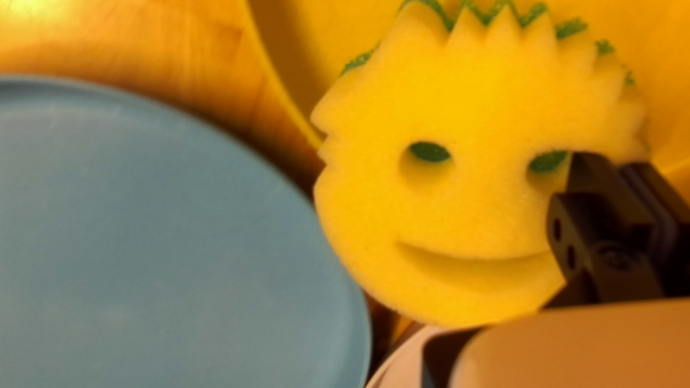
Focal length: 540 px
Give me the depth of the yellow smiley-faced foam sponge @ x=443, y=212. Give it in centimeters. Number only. 15.4
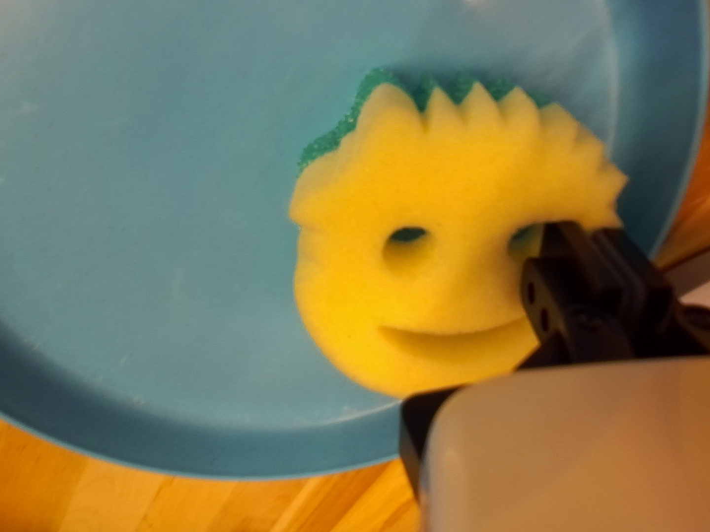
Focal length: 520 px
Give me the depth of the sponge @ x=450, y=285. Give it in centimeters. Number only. 15.4
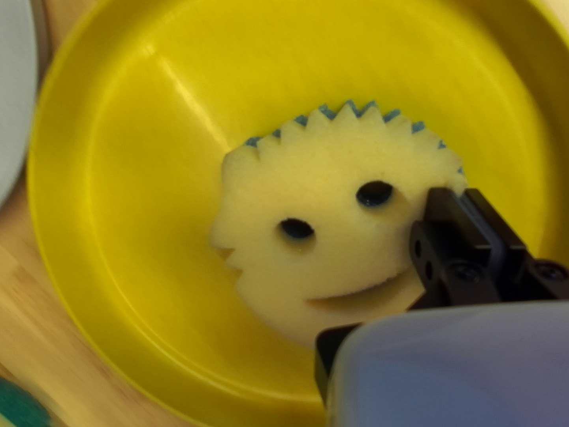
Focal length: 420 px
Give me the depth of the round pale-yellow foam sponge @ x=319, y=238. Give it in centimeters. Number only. 16.4
